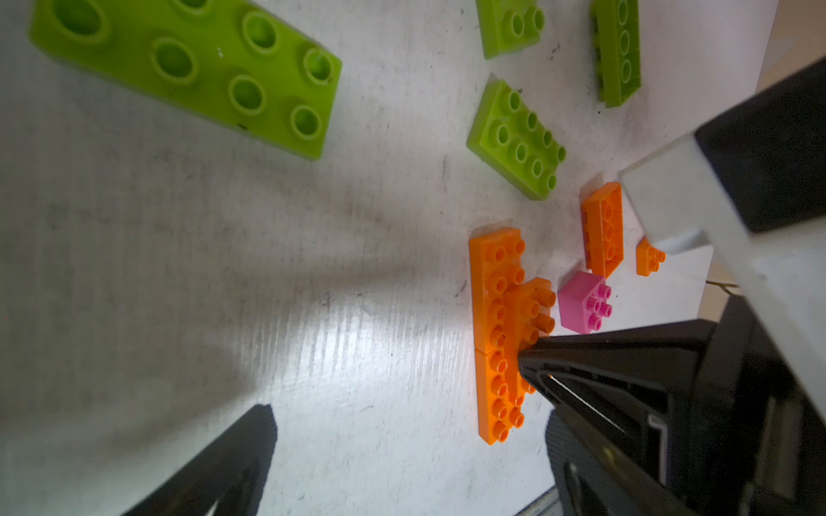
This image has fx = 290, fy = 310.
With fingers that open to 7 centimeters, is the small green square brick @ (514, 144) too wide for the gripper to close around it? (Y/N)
N.
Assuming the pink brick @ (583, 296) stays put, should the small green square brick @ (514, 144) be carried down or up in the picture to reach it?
down
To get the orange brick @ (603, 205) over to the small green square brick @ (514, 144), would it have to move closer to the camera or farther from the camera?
closer
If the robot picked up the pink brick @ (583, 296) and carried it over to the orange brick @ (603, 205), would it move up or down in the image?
up
